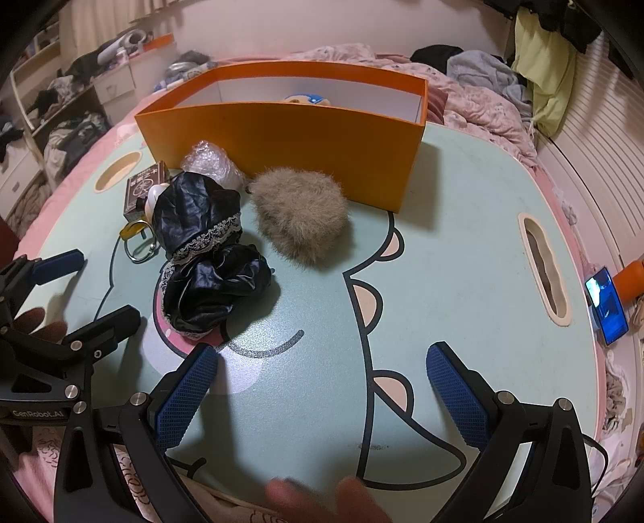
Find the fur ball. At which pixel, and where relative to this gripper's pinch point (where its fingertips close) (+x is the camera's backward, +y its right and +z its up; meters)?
(300, 219), offset (0.011, -0.012, 0.063)

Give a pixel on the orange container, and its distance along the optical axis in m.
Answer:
(282, 149), 0.142 m

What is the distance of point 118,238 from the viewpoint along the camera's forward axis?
154mm

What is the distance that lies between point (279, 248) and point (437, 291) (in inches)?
3.71

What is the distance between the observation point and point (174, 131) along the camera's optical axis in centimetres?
14.9

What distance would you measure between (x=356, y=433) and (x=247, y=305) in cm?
8.4

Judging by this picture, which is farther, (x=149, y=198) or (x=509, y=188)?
(x=509, y=188)

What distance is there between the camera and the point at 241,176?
159 millimetres

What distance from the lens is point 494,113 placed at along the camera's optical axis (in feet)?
1.737

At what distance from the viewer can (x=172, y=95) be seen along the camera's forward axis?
17.0cm

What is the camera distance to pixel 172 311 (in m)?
0.103

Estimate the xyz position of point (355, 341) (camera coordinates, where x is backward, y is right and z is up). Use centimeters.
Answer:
(-11.7, 1.6, -3.3)

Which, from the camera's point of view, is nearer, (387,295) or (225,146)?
(387,295)

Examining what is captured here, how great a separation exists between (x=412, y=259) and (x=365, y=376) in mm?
74

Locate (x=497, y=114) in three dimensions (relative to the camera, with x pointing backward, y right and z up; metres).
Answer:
(-0.530, 0.574, 0.522)

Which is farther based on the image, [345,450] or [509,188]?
[509,188]

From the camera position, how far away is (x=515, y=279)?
133 mm

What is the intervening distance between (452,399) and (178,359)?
0.131 metres

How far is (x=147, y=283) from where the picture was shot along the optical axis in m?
0.132
